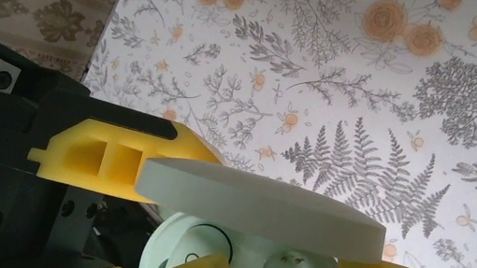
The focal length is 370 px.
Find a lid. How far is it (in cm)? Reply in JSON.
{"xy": [242, 201], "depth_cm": 6.8}
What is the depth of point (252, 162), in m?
0.396
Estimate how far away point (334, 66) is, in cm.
35.9
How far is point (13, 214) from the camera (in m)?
0.120
